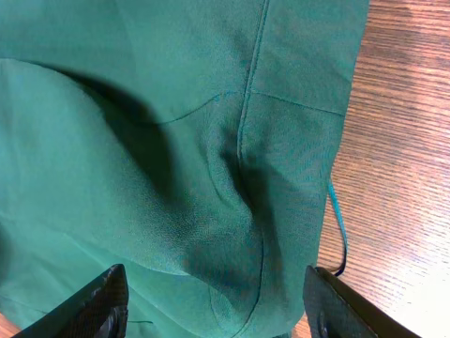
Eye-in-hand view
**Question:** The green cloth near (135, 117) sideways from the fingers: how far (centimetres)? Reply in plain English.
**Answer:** The off-center distance of the green cloth near (135, 117) from the gripper centerline is 5.9 cm left.

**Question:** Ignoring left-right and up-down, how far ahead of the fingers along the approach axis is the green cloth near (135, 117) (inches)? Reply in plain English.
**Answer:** To be level with the green cloth near (135, 117), the gripper must still advance 4.9 in.

